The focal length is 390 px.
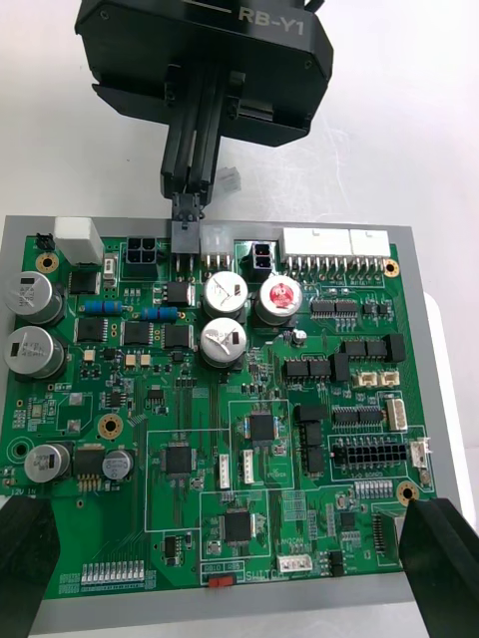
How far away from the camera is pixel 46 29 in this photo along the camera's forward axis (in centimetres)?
39.2

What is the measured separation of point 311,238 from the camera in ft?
0.57

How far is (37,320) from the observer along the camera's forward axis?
151 millimetres

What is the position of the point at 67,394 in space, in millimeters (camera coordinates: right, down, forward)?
(-65, 29, 152)

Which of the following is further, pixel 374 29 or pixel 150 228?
pixel 374 29

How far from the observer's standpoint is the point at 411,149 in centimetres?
41.7

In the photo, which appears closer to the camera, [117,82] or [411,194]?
[117,82]

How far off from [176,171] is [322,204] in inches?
9.52

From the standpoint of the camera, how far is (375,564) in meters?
0.15

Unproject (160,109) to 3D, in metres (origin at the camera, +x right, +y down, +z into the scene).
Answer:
(-0.039, -0.110, 0.203)

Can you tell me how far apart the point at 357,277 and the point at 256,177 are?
230mm

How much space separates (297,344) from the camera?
0.17 meters

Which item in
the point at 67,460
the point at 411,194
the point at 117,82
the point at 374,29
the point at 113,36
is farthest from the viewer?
the point at 374,29

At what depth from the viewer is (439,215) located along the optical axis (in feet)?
1.30

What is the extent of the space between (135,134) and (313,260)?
27.5 centimetres

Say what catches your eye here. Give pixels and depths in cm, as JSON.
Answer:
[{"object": "green circuit board", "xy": [299, 398], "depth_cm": 16.2}]

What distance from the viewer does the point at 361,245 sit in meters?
0.18

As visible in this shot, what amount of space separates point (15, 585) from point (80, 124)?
1.252ft
